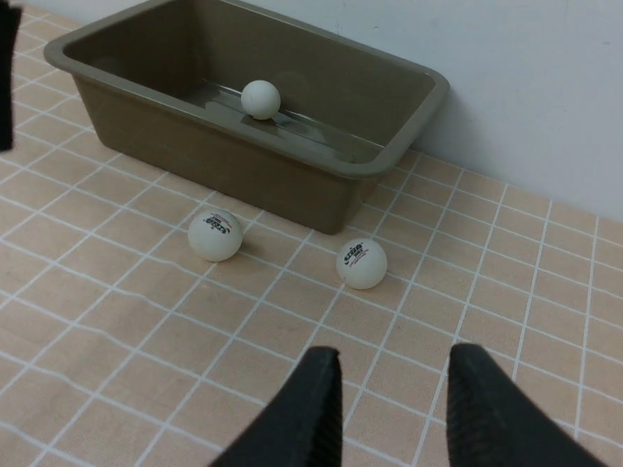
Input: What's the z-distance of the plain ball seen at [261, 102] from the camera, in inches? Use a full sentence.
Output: The plain ball seen at [261, 102] has a depth from the camera of 25.3 in.
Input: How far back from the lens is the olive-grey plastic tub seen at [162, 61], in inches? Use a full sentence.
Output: The olive-grey plastic tub seen at [162, 61] is at a depth of 25.5 in.
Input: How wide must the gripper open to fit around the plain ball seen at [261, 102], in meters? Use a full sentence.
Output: The real width of the plain ball seen at [261, 102] is roughly 0.040 m.
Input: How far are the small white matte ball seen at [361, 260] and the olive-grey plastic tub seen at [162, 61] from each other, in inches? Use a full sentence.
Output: The distance separating the small white matte ball seen at [361, 260] and the olive-grey plastic tub seen at [162, 61] is roughly 13.1 in.
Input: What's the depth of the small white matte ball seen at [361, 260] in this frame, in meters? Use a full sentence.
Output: Along the camera's viewing axis, the small white matte ball seen at [361, 260] is 0.473 m out.
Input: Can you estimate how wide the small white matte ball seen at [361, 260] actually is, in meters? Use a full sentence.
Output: To grasp the small white matte ball seen at [361, 260], the gripper must open about 0.038 m.
